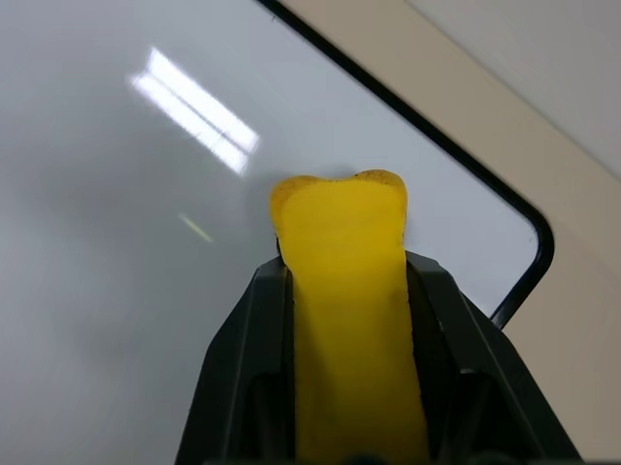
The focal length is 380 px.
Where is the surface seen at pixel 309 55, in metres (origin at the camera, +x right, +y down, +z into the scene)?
(0.001, -0.055, 0.118)

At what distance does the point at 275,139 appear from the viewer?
11.6 centimetres

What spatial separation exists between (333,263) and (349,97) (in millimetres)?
59

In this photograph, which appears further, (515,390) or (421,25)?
(421,25)

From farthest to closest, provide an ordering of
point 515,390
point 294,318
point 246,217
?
point 246,217, point 294,318, point 515,390

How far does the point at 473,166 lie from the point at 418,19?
0.055 m

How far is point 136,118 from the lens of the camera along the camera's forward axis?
114 millimetres

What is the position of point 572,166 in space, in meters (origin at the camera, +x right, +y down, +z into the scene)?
(0.092, -0.023, 0.130)

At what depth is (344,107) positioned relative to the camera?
0.117m

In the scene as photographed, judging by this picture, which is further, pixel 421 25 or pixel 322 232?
pixel 421 25

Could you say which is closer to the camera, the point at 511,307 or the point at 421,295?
the point at 421,295

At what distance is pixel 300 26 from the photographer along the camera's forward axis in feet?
0.390

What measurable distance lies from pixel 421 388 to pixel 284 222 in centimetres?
4.7

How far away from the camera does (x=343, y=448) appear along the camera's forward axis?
0.238 ft

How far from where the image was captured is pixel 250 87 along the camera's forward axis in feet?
0.379

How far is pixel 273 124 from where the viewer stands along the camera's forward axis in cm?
11.6

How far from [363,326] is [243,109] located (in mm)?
74

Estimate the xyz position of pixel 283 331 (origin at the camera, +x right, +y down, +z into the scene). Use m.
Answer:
(-0.004, 0.018, 0.071)

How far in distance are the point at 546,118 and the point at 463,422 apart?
0.379ft

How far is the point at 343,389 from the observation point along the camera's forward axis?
0.076 meters

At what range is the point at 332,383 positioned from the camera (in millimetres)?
77

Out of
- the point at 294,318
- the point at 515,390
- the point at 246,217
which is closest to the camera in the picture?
the point at 515,390
